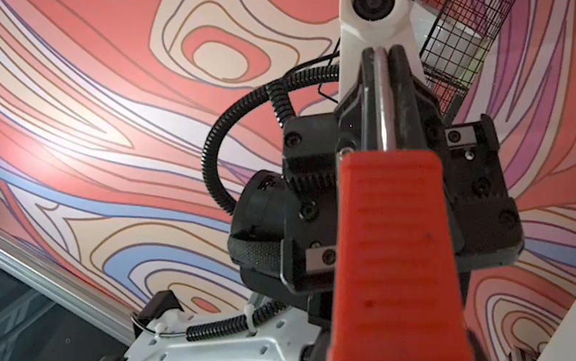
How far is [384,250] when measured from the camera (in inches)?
3.35

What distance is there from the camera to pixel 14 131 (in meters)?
0.866

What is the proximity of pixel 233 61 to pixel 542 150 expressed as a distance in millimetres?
453

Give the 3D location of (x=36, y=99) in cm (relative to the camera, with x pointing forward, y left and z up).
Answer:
(83.3, 37.6, 12.5)

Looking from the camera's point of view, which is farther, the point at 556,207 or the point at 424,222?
the point at 556,207

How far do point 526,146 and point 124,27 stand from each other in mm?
600

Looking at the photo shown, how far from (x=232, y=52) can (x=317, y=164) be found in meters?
0.525

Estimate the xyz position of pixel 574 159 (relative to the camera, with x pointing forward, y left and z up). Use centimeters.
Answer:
(60.7, -38.9, 2.2)

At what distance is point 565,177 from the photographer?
0.620 metres

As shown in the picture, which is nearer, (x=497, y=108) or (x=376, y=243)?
(x=376, y=243)

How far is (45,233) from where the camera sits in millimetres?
916

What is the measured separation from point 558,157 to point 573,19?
7.02 inches

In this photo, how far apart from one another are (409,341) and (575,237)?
68.7 centimetres

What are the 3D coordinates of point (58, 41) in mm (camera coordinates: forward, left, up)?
(787, 335, 201)

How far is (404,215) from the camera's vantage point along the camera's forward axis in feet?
0.290

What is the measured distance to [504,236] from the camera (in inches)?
7.20

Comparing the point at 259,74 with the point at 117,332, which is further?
the point at 117,332

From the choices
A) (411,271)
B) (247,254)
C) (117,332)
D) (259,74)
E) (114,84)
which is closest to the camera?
(411,271)

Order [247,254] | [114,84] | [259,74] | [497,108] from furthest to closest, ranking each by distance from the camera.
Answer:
[114,84], [259,74], [497,108], [247,254]

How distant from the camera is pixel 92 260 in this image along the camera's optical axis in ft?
2.969

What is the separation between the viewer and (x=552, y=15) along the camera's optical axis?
21.83 inches

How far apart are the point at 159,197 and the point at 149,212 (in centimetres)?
3.1

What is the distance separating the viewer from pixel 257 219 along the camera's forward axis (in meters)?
0.292
